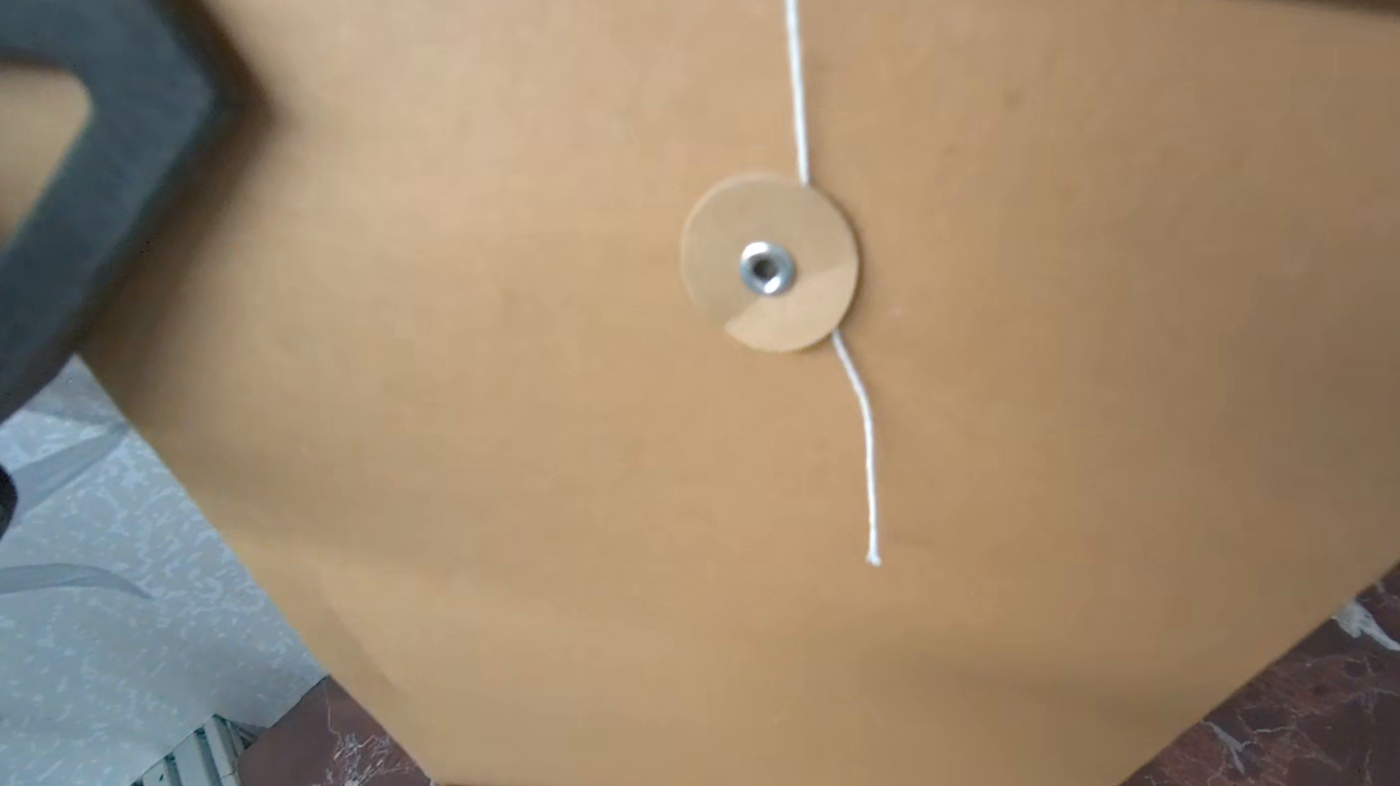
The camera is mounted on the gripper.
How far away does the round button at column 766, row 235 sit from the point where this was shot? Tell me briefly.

The depth of the round button at column 766, row 235 is 0.090m.

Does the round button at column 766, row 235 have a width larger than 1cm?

Yes

